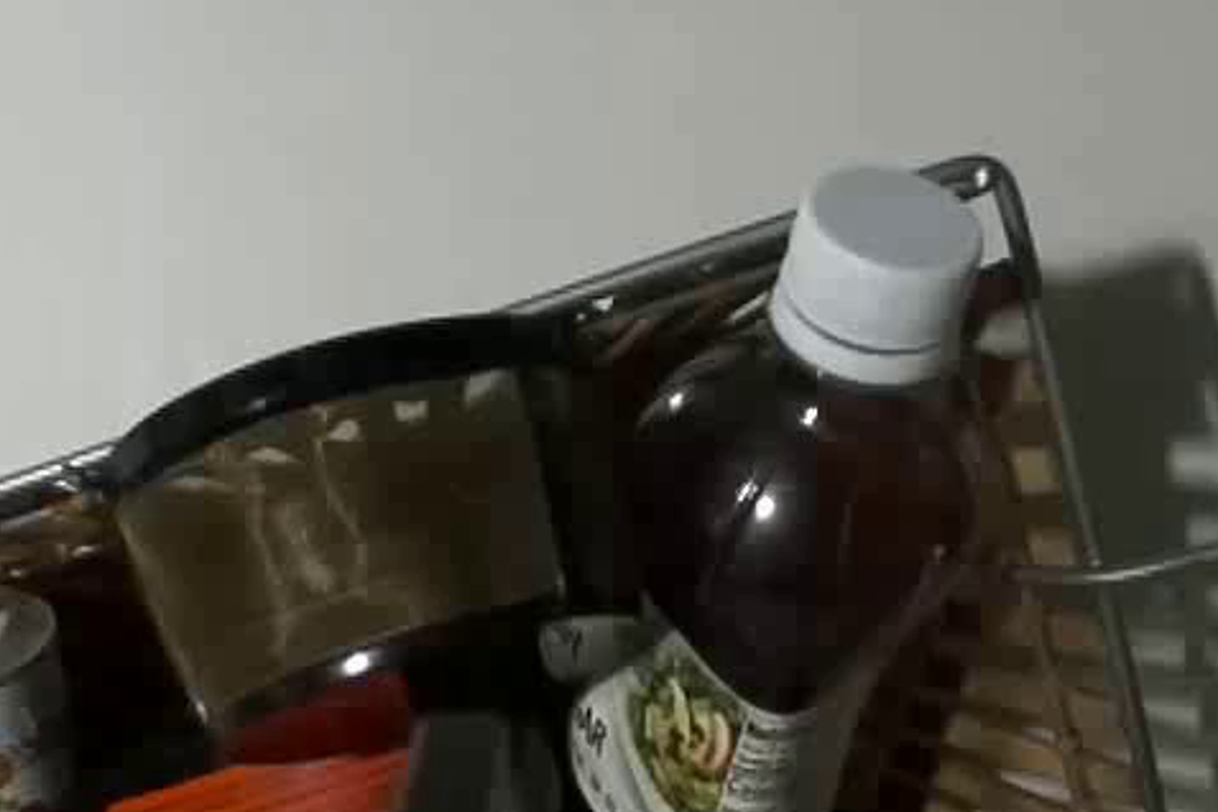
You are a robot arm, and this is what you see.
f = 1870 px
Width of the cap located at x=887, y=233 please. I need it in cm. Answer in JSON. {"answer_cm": 2.9}
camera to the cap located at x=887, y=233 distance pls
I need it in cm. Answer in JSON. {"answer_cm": 29.4}
